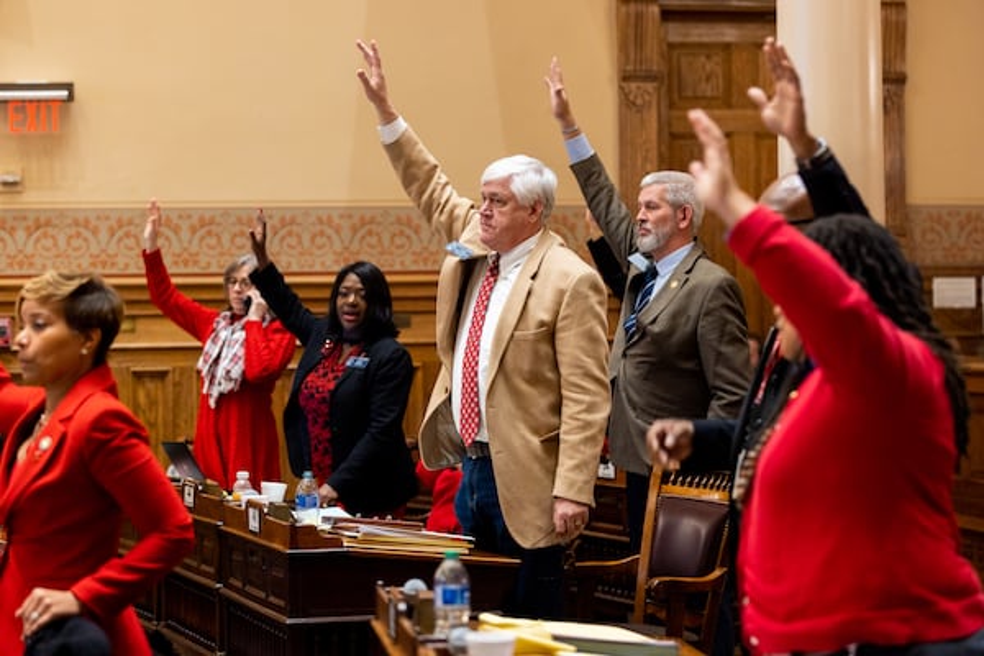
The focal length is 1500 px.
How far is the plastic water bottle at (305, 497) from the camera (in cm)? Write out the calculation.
Endpoints: (308, 470), (306, 524)
Physical span ~ 17.0 cm
Apparent span = sqrt((308 - 306)**2 + (524 - 470)**2) = 54 px
Depth = focal length * physical span / apparent span = 1500 * 17.0 / 54 = 472.2 cm
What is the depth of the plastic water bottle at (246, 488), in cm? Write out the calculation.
Endpoints: (241, 470), (241, 501)
Physical span ~ 10.6 cm
Apparent span = 501 - 470 = 31 px
Depth = focal length * physical span / apparent span = 1500 * 10.6 / 31 = 512.9 cm
